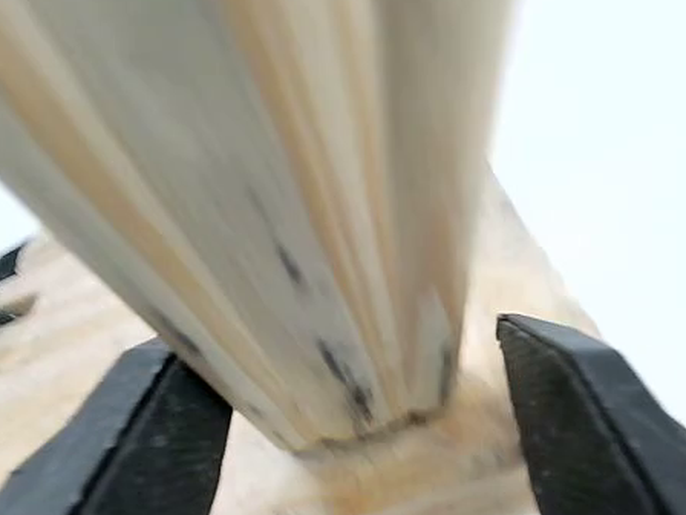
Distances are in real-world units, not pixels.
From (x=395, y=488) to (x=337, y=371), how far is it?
34 mm

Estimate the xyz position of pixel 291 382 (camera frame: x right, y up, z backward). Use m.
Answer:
(-0.008, -0.020, -0.075)

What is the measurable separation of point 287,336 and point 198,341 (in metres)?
0.012

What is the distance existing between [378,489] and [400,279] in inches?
2.05

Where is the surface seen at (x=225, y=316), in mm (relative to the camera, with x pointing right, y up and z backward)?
(-15, -8, -62)

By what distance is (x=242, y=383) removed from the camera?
2.97 inches

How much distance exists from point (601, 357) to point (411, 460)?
0.044 m

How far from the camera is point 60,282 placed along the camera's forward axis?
19.5cm

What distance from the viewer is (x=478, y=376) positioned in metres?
0.096

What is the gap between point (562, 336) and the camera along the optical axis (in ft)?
0.237

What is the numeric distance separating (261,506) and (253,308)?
0.057 m

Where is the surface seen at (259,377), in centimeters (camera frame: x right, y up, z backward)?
(-1.3, -1.9, -7.3)

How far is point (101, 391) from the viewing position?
0.218 feet

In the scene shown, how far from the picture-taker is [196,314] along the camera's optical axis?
0.201ft

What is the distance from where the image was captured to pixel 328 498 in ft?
0.303

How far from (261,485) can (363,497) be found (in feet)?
0.073

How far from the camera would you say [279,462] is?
9.7 cm

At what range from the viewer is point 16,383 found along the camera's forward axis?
0.161m
